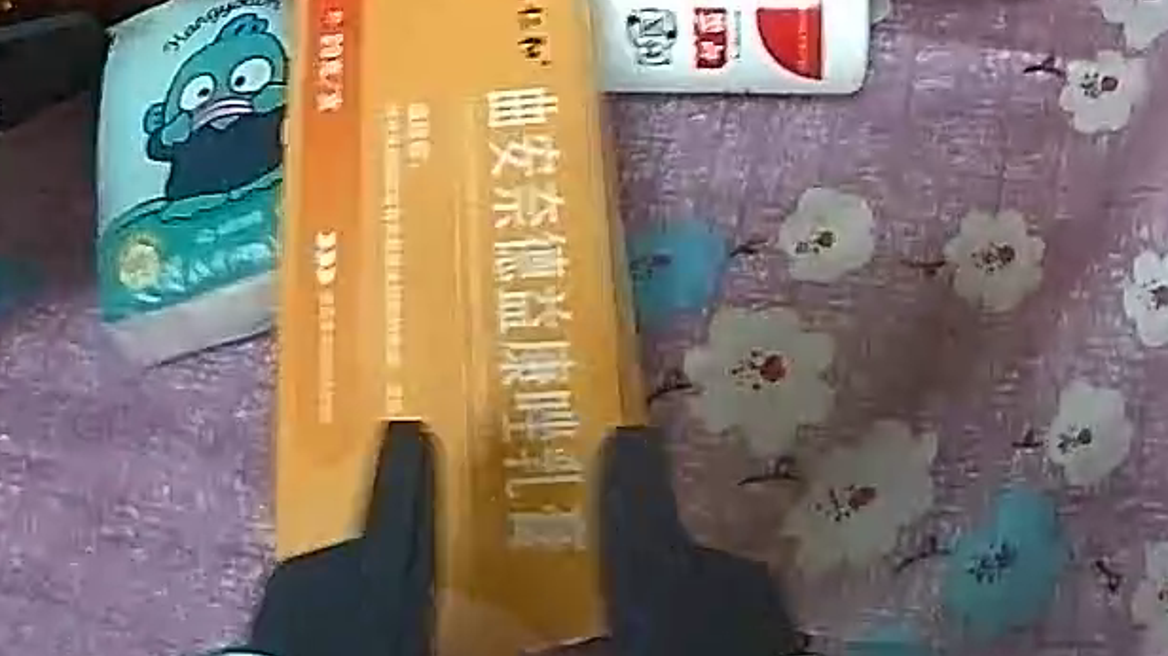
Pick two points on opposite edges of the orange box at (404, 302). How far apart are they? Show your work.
Real size: about 4.8 cm
Endpoints: (282, 300), (629, 306)
Size in the image = sqrt((629 - 282)^2 + (306 - 300)^2) = 347 px
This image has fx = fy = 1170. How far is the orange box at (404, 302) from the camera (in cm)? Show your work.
Distance from the camera = focal length * real size / size in the image = 1170 * 4.8 / 347 = 16.2 cm
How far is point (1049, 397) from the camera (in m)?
0.168
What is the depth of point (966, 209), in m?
0.192
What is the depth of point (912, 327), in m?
0.181
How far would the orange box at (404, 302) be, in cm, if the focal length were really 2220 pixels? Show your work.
Distance from the camera = focal length * real size / size in the image = 2220 * 4.8 / 347 = 30.7 cm
